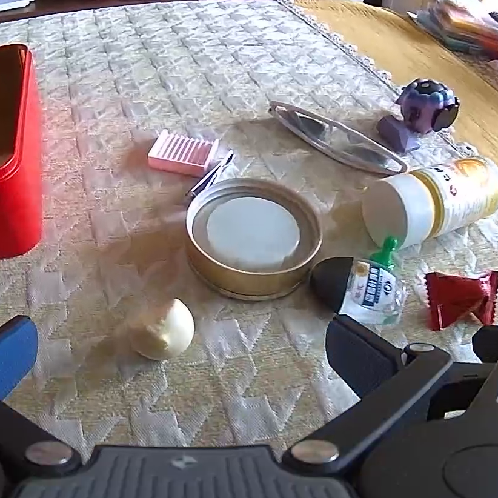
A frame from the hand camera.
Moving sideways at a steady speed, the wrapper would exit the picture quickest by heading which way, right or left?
Right.
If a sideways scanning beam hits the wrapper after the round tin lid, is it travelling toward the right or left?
Right.
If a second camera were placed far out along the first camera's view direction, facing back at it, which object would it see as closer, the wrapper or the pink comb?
The pink comb.
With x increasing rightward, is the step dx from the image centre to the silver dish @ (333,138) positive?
Yes.
